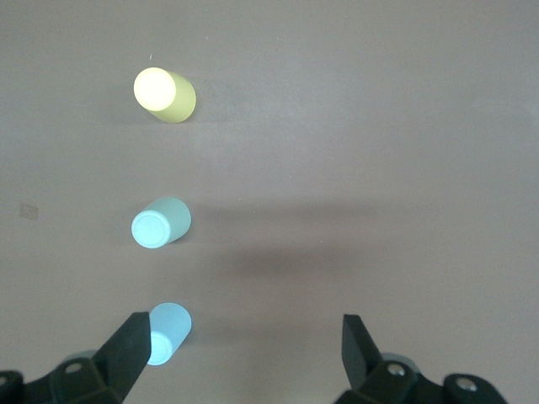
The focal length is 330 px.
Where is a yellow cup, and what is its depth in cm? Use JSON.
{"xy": [163, 93], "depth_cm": 43.0}
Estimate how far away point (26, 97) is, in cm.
51.2
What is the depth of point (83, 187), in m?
0.54
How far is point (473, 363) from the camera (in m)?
0.59
